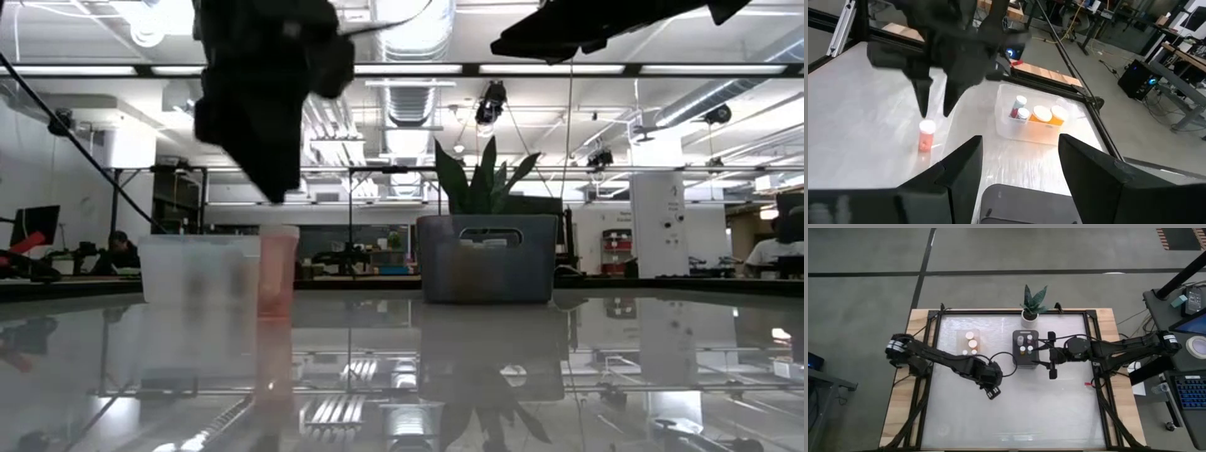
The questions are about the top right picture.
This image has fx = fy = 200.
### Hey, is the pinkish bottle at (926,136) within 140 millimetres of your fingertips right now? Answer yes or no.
No

